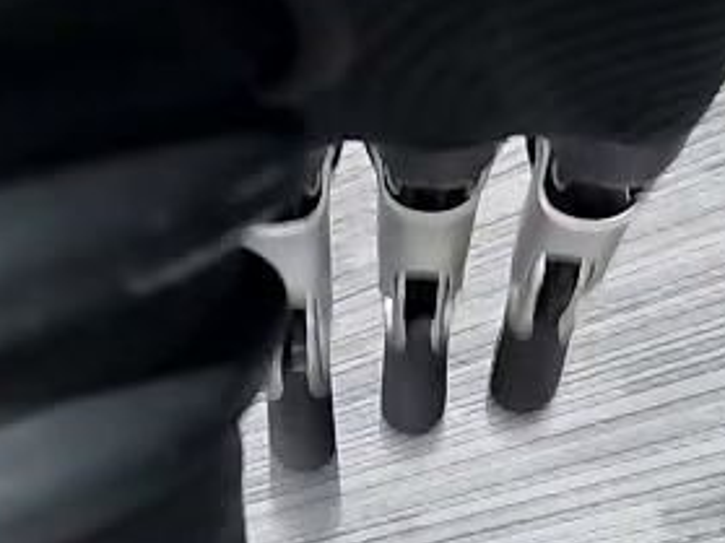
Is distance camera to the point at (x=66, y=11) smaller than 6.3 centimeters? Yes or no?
yes
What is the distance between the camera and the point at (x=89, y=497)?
That's 5.9 centimeters.
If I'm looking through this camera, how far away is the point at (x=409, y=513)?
Approximately 62.3 centimeters.
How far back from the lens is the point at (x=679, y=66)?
About 7.1 centimeters.
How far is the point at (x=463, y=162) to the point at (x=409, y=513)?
roughly 55.2 centimeters
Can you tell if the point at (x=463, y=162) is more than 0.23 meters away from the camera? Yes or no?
no
